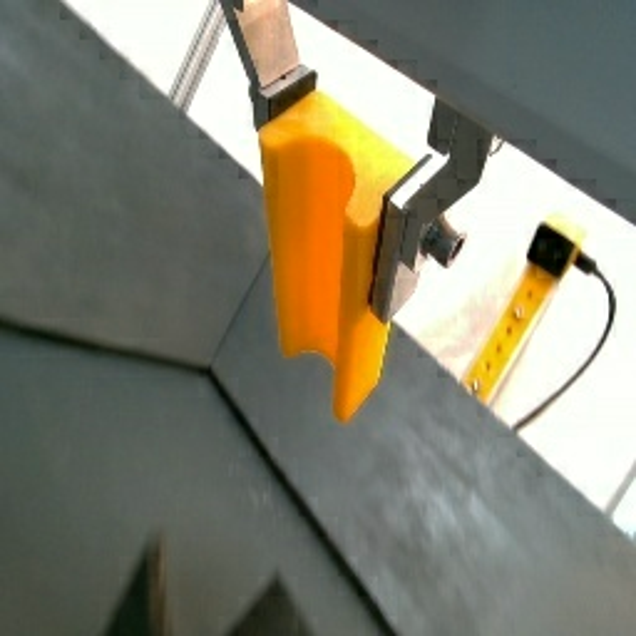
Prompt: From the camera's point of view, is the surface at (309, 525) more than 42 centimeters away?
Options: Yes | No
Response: No

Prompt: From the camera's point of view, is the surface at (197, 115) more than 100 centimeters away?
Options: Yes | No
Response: No

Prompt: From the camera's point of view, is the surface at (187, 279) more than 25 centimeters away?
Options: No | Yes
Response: Yes

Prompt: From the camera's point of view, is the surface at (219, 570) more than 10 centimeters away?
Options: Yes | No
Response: Yes

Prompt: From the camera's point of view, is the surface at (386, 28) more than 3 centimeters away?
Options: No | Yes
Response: Yes

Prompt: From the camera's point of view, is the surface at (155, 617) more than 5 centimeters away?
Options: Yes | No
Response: Yes

